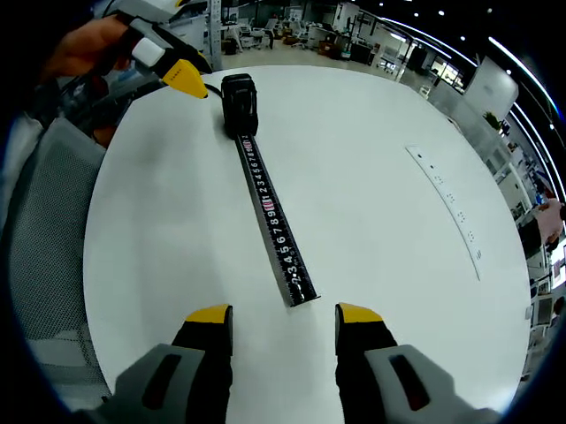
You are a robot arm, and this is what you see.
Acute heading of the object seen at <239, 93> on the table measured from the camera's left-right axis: 72 degrees
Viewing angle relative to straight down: 30 degrees
